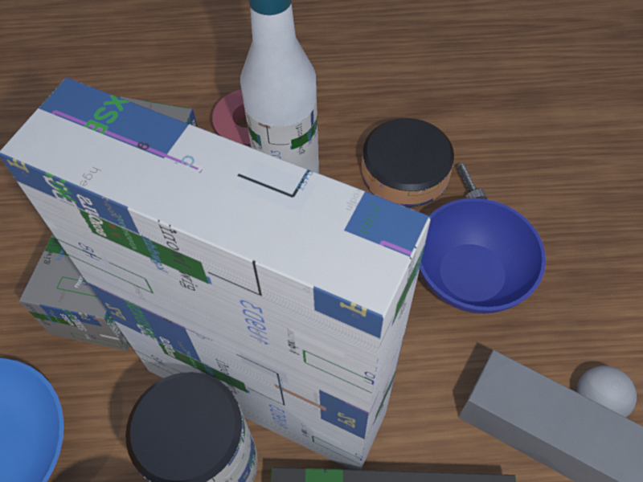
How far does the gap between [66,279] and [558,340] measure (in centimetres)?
40.3

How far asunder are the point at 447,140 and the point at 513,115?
104mm

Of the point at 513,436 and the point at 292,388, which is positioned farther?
the point at 513,436

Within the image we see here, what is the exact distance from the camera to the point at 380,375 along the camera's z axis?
0.355 metres

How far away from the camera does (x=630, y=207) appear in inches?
24.99

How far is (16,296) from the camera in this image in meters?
0.598

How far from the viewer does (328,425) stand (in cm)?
44.0

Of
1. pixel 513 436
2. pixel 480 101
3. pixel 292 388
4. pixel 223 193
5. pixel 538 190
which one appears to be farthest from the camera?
pixel 480 101

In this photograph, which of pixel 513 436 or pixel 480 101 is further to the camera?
pixel 480 101

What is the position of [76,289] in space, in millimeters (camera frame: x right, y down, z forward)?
(-189, 38, 524)

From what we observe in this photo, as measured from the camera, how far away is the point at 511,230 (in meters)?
0.596

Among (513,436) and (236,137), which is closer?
(513,436)

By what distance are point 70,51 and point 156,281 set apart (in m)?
0.494

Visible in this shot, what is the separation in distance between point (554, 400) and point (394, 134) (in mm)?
278

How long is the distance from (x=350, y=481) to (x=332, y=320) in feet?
0.759

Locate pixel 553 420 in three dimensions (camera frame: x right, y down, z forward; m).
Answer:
(0.167, 0.129, 0.489)

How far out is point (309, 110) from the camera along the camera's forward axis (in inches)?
21.48

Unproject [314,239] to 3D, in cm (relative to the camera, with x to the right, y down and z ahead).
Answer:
(-0.3, -0.1, 28.2)

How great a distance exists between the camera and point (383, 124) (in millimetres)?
644

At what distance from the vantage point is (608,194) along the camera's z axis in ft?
2.108

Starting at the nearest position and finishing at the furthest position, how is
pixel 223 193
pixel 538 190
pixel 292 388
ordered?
pixel 223 193 < pixel 292 388 < pixel 538 190

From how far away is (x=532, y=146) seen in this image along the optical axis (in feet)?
2.207

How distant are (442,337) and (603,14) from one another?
1.454ft
